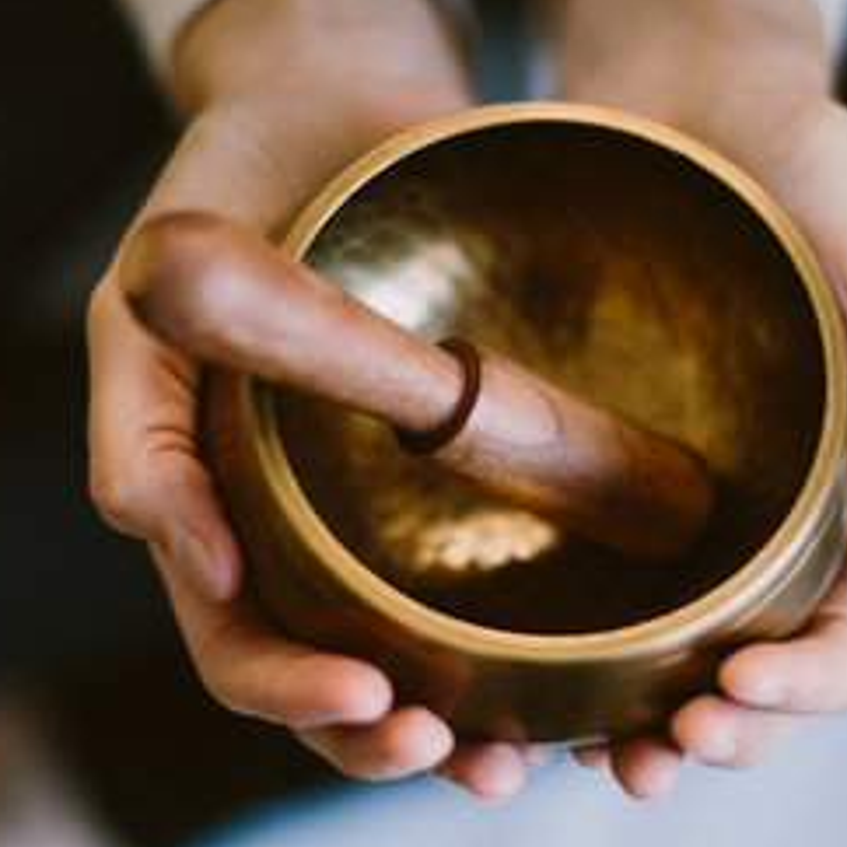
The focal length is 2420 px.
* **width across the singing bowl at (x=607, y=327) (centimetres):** 12.7
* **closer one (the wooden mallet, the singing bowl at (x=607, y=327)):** wooden mallet
